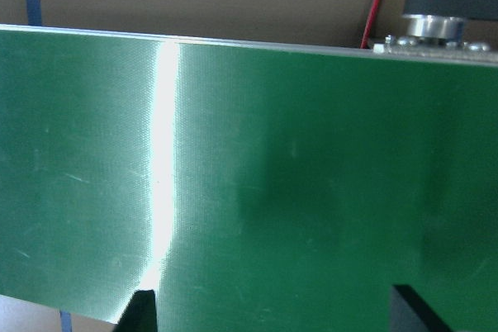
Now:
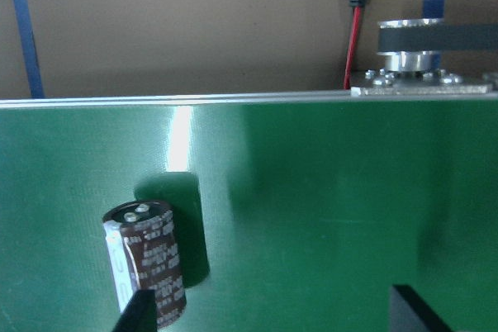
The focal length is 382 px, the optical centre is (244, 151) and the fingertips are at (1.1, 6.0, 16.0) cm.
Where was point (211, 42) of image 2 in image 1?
out of view
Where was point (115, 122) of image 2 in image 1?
[117, 57]
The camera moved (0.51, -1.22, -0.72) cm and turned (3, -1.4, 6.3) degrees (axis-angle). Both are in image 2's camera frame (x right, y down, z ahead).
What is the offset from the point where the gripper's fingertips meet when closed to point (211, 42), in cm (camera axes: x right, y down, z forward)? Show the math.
In image 1: out of view, so can't triangulate
Estimated depth ≈ 22.1 cm
Right of the camera = (x − centre x) × depth ÷ focal length = (211 − 244) × 22.1 ÷ 382 = -1.9 cm
Down from the camera = (y − centre y) × depth ÷ focal length = (42 − 151) × 22.1 ÷ 382 = -6.3 cm
From the fingertips = (right, down, depth) − fingertips = (-1.9, -6.3, 22.1) − (1.1, 6.0, 16.0) = (-3.0, -12.3, 6.1) cm
Between the fingers? no
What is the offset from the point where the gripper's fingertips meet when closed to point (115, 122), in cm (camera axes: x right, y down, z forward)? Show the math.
In image 1: (117, 57)
Lens distortion: small
Without the rotation = (117, 57) rotated by (-3, 1.4, -6.3) degrees = (120, 92)
Shift in y = 92 − 122 = -30 px
Pixels from centre = 92 − 151 = -59 px
Depth = (focal length × move down − pixels from centre × move ahead) ÷ shift = (382 × (-1.22) − (-59) × (-0.72)) ÷ (-30) = (-466.04 − 42.48) ÷ (-30) = -508.52 ÷ (-30) = 17.0 cm
Right of the camera = (x − centre x) × depth ÷ focal length = (115 − 244) × 17.0 ÷ 382 = -5.7 cm
Down from the camera = (y − centre y) × depth ÷ focal length = (122 − 151) × 17.0 ÷ 382 = -1.3 cm
From the fingertips = (right, down, depth) − fingertips = (-5.7, -1.3, 17.0) − (1.1, 6.0, 16.0) = (-6.8, -7.3, 1.0) cm
Between the fingers? no
